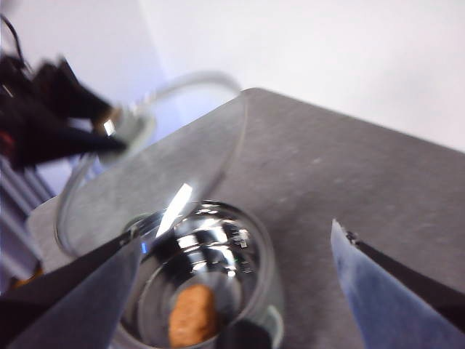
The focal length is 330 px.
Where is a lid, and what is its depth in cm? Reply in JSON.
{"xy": [160, 167], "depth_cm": 85.3}
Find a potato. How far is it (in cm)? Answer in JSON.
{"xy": [192, 315], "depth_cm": 41.7}
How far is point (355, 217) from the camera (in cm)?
60.9
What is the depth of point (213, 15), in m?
1.084
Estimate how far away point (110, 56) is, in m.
1.437
